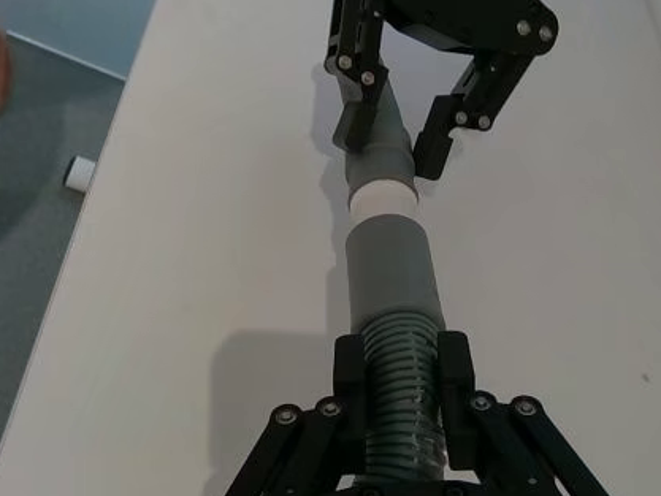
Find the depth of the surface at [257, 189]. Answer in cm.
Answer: 29.7 cm.
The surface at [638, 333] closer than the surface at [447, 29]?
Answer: Nope.
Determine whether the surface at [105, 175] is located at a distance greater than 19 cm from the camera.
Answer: Yep.
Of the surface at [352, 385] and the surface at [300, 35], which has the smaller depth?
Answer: The surface at [352, 385].
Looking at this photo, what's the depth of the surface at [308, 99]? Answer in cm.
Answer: 33.4 cm.
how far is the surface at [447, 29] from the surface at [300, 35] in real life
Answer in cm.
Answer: 16.0 cm.
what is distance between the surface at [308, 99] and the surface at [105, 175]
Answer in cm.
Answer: 11.7 cm.
